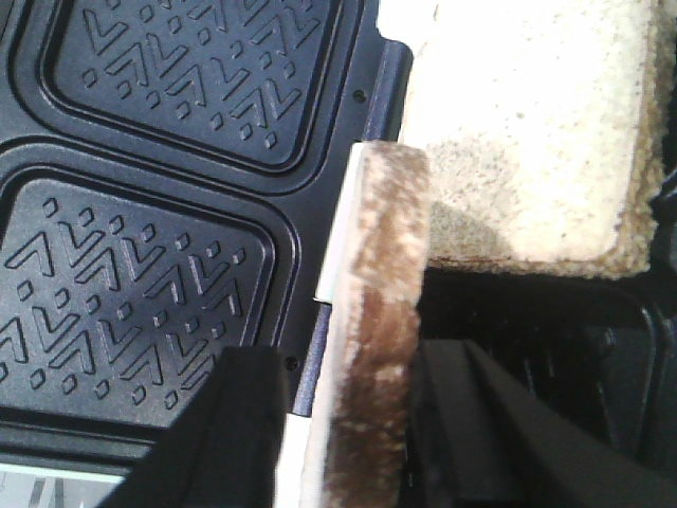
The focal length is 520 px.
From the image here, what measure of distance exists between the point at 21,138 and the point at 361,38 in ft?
0.50

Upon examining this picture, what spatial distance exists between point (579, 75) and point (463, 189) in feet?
0.16

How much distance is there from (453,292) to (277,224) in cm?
8.9

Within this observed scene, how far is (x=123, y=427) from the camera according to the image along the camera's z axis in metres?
0.22

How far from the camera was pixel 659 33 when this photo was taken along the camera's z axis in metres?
0.13

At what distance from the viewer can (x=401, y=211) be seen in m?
0.10

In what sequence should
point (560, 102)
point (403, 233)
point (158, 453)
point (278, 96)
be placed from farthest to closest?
point (278, 96) → point (560, 102) → point (403, 233) → point (158, 453)

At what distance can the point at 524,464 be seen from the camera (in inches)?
2.82

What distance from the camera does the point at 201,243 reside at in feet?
0.76

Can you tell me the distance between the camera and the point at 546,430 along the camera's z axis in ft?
0.24

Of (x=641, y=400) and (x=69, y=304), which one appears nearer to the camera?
(x=641, y=400)

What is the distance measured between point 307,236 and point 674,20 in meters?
0.16

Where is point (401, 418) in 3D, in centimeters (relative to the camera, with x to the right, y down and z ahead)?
(1.3, 3.4, 10.0)

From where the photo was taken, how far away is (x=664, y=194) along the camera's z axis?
13.0 cm

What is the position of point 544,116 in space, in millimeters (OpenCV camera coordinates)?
(61, -37, 154)

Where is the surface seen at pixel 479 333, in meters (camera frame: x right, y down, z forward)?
(0.049, 0.031, 0.177)

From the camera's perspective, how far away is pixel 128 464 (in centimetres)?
21.8

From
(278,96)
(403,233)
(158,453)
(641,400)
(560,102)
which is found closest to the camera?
(158,453)

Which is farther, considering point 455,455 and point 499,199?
point 499,199

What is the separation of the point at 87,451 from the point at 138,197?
0.346 ft

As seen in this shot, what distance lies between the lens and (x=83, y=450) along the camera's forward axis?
0.21m

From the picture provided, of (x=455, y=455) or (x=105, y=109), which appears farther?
(x=105, y=109)
